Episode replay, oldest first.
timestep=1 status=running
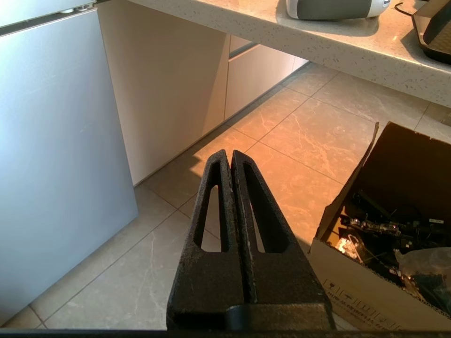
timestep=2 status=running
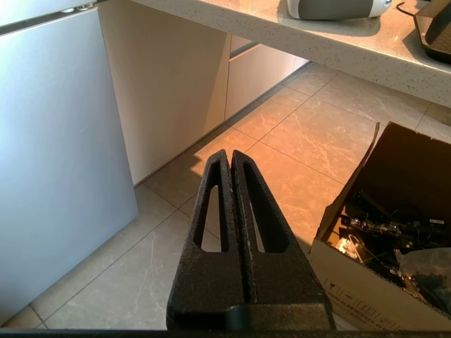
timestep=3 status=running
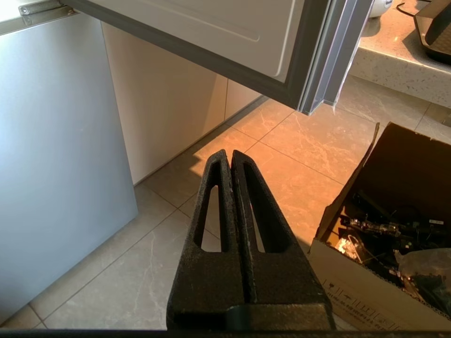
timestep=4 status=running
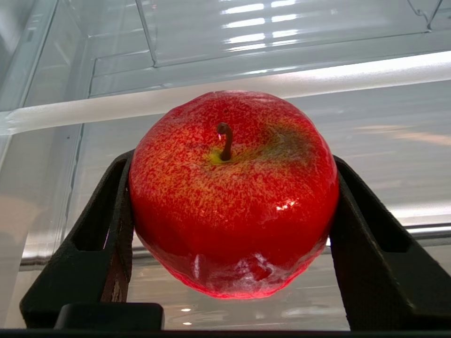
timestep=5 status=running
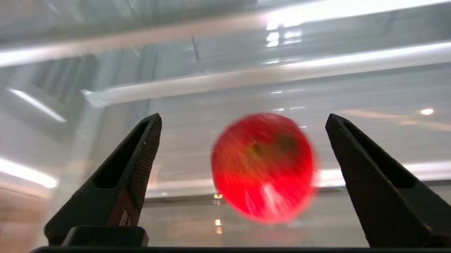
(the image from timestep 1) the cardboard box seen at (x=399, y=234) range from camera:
102.3 centimetres
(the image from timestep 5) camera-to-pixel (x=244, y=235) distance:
24.5 centimetres
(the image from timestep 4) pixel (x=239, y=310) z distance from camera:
21.3 centimetres
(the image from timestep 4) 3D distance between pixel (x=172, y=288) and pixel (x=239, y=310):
5.0 centimetres
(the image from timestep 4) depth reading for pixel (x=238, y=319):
21.1 centimetres
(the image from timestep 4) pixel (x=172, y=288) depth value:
21.6 centimetres
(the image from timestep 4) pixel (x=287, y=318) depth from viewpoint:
20.7 centimetres
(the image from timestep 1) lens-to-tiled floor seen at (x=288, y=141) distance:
159.3 centimetres
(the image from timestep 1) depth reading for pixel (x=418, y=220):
111.4 centimetres
